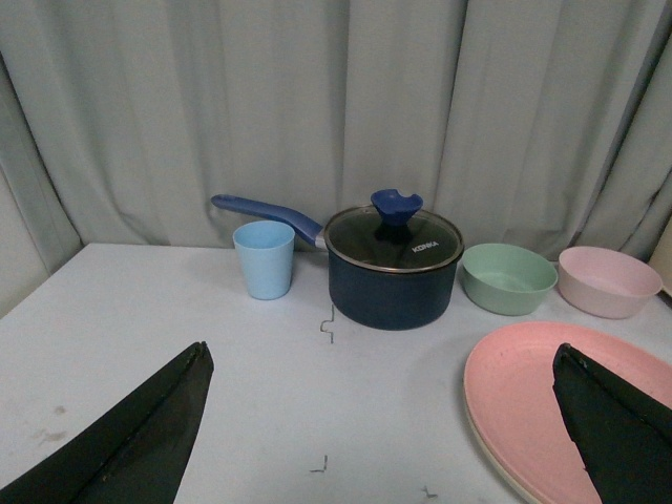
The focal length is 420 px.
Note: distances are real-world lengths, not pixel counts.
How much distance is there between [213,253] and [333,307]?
0.228 metres

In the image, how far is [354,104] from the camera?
19.88 inches

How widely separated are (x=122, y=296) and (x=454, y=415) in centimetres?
44.0

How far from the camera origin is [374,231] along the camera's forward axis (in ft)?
1.706

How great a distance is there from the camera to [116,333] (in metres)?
0.497

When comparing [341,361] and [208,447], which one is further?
[341,361]

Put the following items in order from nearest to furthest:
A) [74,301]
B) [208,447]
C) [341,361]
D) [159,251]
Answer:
1. [208,447]
2. [341,361]
3. [74,301]
4. [159,251]

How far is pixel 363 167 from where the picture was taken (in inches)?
21.93

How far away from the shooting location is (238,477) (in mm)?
340

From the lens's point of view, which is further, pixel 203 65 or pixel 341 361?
pixel 203 65

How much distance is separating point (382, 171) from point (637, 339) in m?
0.376

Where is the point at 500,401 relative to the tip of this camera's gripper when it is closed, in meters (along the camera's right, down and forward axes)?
(0.150, 0.117, 0.301)

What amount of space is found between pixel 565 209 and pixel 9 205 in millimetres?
748

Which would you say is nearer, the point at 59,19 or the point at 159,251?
the point at 59,19

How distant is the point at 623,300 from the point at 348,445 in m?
0.388

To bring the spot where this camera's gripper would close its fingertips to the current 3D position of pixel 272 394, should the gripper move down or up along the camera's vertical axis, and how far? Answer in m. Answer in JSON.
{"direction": "down", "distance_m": 0.114}

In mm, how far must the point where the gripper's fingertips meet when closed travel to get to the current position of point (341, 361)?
368

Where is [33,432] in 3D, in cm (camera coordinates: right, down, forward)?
(-27.6, 15.9, 37.9)

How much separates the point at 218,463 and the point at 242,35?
0.440 metres

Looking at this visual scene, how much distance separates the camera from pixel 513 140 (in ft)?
1.726

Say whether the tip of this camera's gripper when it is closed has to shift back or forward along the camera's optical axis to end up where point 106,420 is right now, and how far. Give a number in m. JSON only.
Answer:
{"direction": "back", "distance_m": 0.029}

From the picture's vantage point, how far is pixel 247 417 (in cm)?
39.2

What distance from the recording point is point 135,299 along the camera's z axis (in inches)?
21.70

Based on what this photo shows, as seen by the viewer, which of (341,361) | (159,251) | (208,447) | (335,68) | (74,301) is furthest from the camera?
(159,251)

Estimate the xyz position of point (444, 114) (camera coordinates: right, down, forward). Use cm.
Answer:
(13.5, -17.8, 52.0)

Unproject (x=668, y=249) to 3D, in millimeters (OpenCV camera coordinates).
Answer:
(464, -12, 579)

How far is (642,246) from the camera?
24.37 inches
